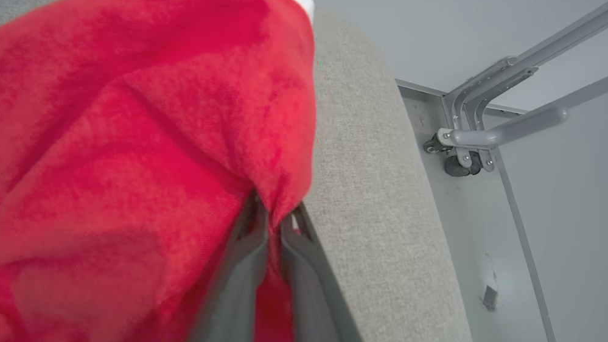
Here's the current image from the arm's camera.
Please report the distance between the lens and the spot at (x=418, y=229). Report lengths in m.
The spot at (x=418, y=229) sits about 0.20 meters away.
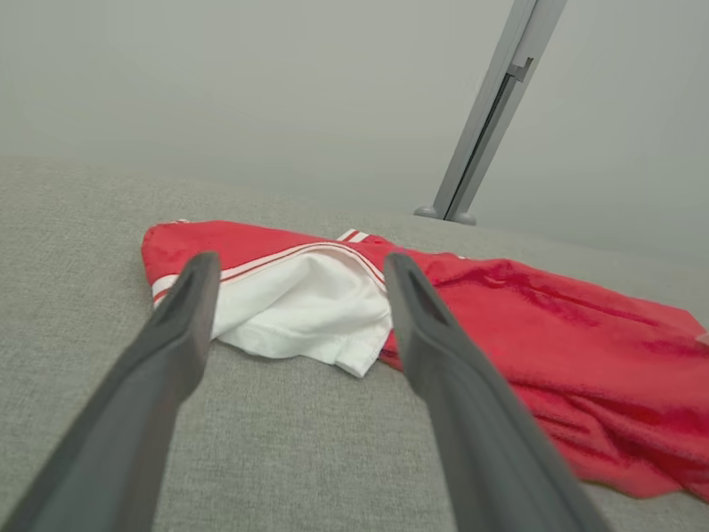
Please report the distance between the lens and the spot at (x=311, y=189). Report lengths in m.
The spot at (x=311, y=189) sits about 0.73 meters away.
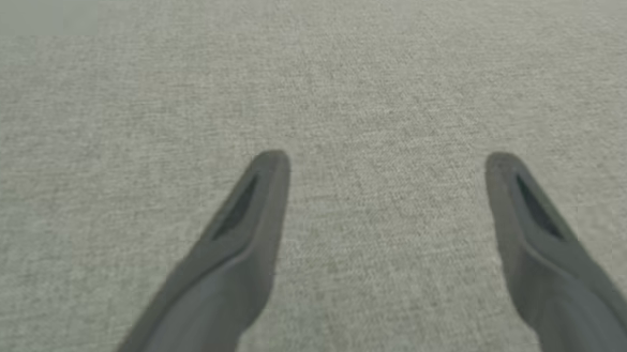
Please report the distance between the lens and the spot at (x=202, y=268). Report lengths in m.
The spot at (x=202, y=268) sits about 0.08 meters away.
